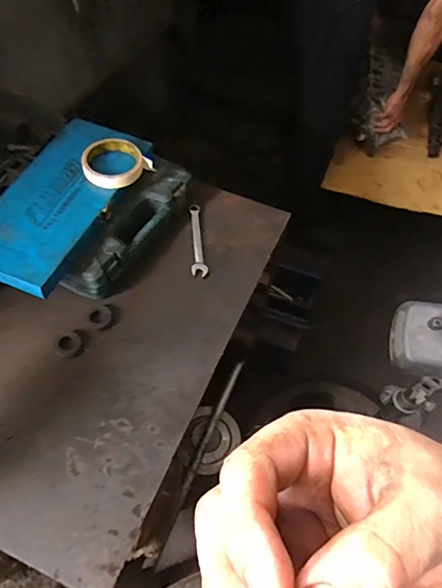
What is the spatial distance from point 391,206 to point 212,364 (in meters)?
1.318

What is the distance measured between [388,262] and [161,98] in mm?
1065

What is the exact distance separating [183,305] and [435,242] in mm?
1373

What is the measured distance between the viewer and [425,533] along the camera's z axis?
14.0cm

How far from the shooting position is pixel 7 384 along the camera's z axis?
0.633 metres

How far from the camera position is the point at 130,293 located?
0.703m

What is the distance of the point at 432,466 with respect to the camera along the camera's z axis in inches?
6.45

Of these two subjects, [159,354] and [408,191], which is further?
[408,191]

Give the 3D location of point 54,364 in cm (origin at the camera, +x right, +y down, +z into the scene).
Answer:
(-23.7, 10.0, 64.9)

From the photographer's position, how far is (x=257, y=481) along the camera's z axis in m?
0.147

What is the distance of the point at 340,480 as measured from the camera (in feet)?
0.551

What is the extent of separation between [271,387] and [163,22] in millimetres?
1267

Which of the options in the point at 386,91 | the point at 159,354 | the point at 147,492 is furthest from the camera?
the point at 386,91

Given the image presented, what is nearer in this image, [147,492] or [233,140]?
[147,492]

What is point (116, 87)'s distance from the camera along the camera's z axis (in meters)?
1.575

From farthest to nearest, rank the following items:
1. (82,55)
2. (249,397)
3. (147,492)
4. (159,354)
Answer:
(82,55)
(249,397)
(159,354)
(147,492)

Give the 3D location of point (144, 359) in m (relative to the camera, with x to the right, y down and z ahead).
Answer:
(-0.109, 0.094, 0.652)

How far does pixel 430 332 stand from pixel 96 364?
1.569ft

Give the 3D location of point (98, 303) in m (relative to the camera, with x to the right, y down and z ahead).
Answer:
(-0.184, 0.015, 0.684)

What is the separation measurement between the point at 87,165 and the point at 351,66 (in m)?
1.236

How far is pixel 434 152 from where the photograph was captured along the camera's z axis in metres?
1.748

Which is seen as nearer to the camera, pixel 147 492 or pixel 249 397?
pixel 147 492

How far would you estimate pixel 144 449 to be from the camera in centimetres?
57.3
